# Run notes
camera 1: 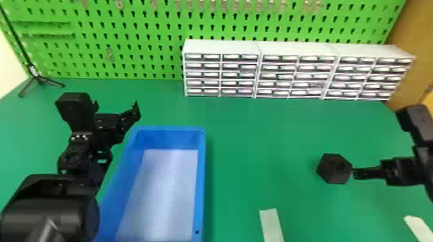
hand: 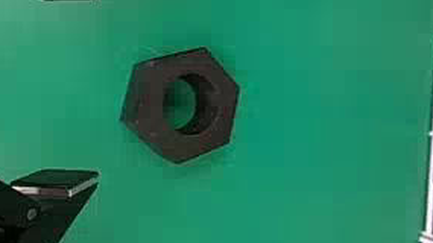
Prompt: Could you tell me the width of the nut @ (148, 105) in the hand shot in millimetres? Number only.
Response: 98

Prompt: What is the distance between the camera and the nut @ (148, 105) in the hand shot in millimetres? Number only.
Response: 250

